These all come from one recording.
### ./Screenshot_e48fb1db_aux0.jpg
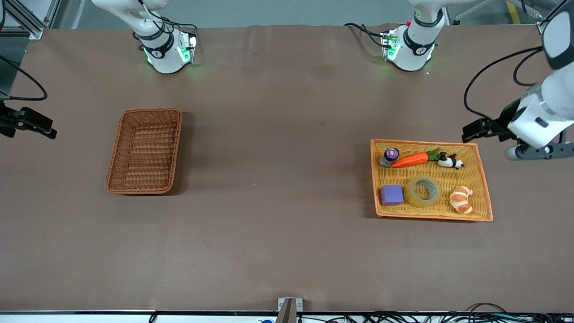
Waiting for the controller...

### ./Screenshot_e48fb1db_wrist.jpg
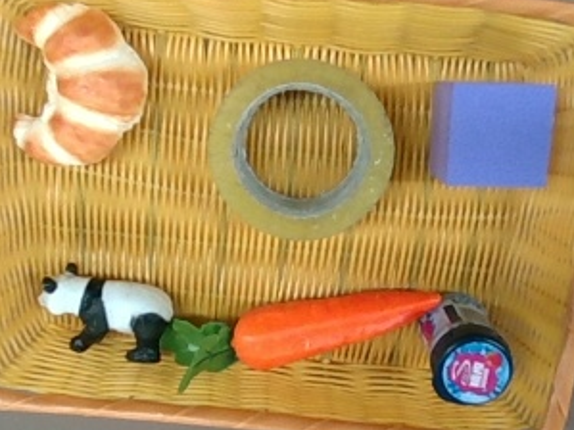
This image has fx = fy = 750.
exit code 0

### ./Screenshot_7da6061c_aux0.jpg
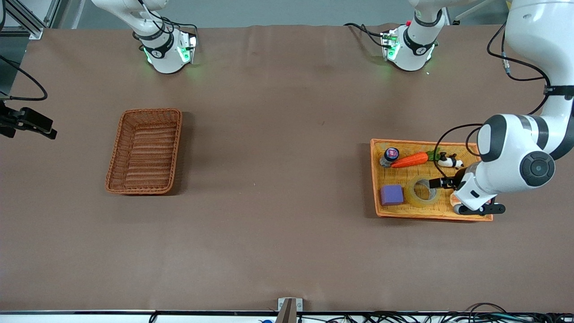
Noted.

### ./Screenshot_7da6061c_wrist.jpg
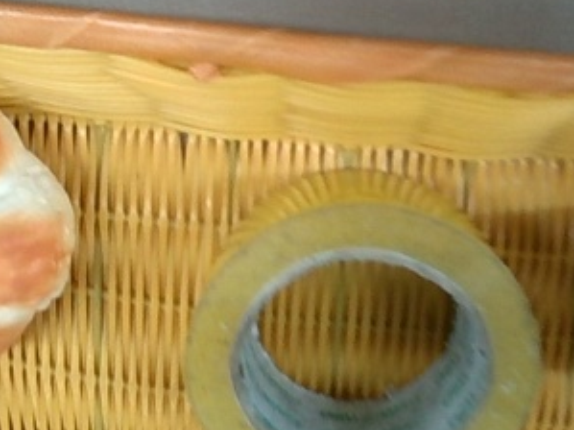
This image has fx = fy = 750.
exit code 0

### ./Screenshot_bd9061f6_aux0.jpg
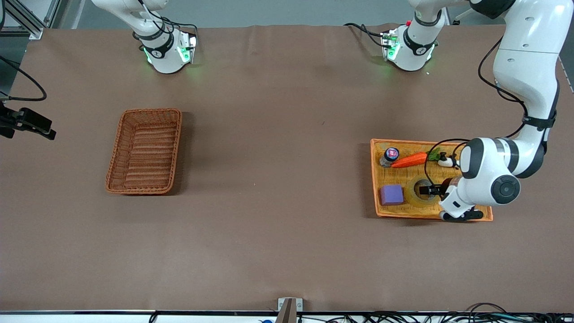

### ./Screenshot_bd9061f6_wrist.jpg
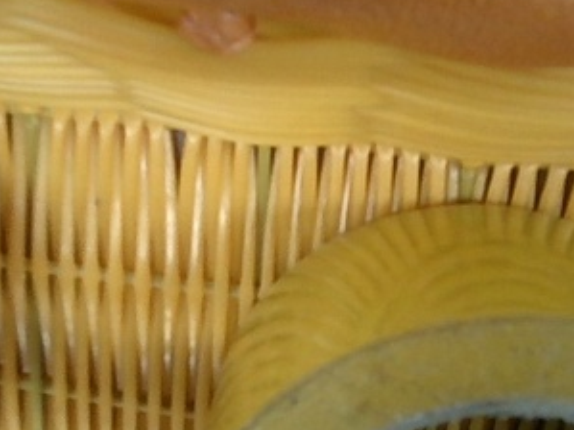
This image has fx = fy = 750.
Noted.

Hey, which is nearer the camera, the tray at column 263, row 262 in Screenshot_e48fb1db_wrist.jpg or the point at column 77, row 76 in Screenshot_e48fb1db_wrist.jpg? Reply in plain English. Checking the tray at column 263, row 262 in Screenshot_e48fb1db_wrist.jpg against the point at column 77, row 76 in Screenshot_e48fb1db_wrist.jpg, the one with less depth is the point at column 77, row 76 in Screenshot_e48fb1db_wrist.jpg.
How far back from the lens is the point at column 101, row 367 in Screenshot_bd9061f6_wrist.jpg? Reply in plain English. The point at column 101, row 367 in Screenshot_bd9061f6_wrist.jpg has a depth from the camera of 0.17 metres.
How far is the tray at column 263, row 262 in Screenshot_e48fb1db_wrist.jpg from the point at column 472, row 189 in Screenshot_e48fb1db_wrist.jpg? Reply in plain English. The Euclidean distance from the tray at column 263, row 262 in Screenshot_e48fb1db_wrist.jpg to the point at column 472, row 189 in Screenshot_e48fb1db_wrist.jpg measures 0.15 metres.
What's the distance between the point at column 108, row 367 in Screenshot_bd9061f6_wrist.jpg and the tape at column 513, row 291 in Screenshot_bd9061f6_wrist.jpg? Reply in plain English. The actual distance between the point at column 108, row 367 in Screenshot_bd9061f6_wrist.jpg and the tape at column 513, row 291 in Screenshot_bd9061f6_wrist.jpg is close to 0.09 metres.
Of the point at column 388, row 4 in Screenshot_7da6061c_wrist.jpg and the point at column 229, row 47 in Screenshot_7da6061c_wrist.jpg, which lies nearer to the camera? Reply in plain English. Between the point at column 388, row 4 in Screenshot_7da6061c_wrist.jpg and the point at column 229, row 47 in Screenshot_7da6061c_wrist.jpg, the one more in the foreground is the point at column 229, row 47 in Screenshot_7da6061c_wrist.jpg.
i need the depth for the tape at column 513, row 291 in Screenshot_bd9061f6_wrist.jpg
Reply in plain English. The range from the camera to the tape at column 513, row 291 in Screenshot_bd9061f6_wrist.jpg is 0.11 metres.
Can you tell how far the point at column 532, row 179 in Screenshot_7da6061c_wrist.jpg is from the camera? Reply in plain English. The point at column 532, row 179 in Screenshot_7da6061c_wrist.jpg lies at roughly 0.27 metres from the camera.
